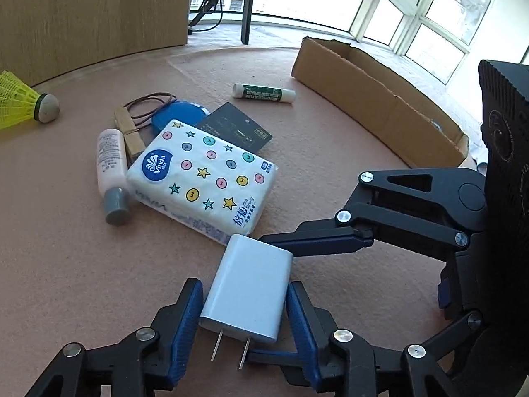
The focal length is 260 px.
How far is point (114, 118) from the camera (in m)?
0.190
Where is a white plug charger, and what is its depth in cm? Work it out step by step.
Location: (244, 305)
Opposite edges: (209, 292), (281, 314)
Size in pixels = √((281 - 209)² + (314 - 292)²) = 75 px
Physical size ≈ 3.3 cm
Distance from the camera = focal length × physical size / size in pixels = 260 × 3.3 / 75 = 11.4 cm
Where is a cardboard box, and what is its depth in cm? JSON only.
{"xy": [340, 72], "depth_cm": 26.1}
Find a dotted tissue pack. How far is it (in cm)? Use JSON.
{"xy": [193, 176], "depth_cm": 13.0}
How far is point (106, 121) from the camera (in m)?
0.186
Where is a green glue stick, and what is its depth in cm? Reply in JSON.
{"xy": [241, 90], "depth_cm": 23.8}
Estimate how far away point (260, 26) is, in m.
0.525
